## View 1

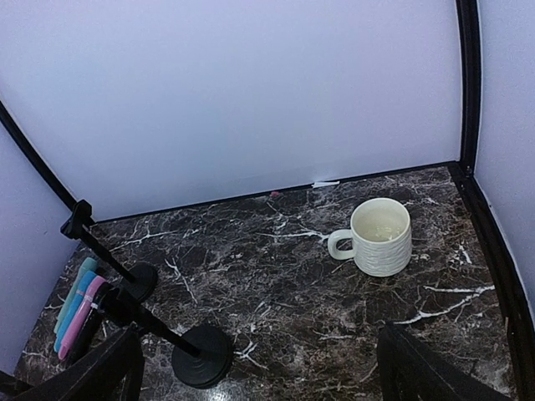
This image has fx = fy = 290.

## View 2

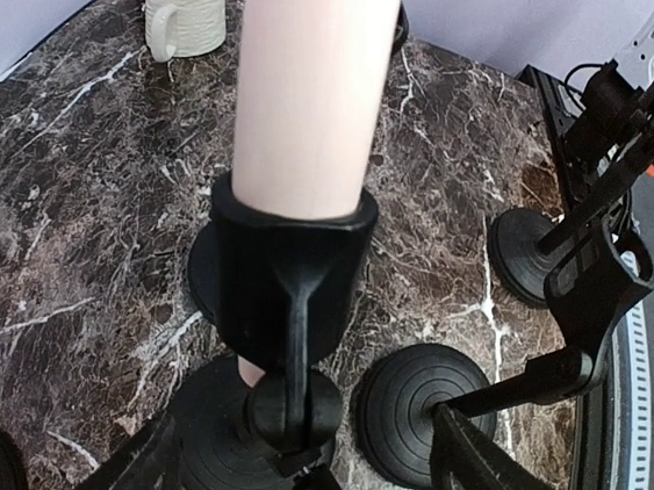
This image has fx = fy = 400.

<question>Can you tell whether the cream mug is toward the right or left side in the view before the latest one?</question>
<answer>Right</answer>
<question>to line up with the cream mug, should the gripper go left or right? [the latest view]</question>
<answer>Left</answer>
